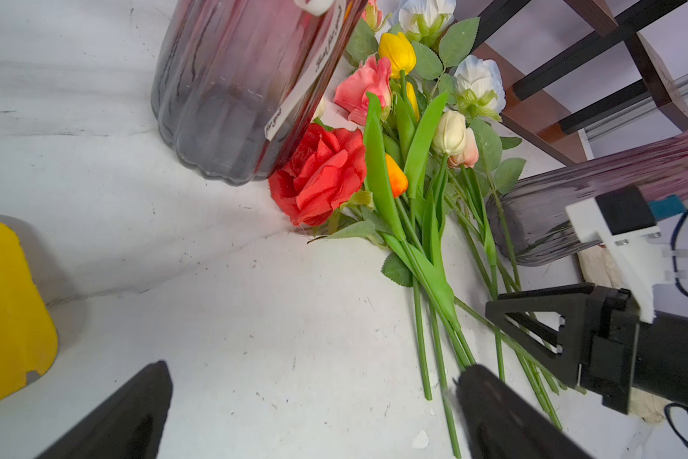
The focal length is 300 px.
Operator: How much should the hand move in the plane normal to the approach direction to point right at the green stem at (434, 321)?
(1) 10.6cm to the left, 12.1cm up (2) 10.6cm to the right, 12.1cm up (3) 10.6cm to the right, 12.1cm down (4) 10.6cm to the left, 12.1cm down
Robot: 3
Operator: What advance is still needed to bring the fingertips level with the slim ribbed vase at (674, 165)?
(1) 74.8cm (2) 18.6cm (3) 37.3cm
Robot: 2
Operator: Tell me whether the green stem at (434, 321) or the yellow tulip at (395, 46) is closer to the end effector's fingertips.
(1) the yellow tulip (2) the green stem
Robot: 2
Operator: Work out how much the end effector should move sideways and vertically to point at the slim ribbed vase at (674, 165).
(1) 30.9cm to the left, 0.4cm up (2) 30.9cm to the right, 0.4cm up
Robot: 2
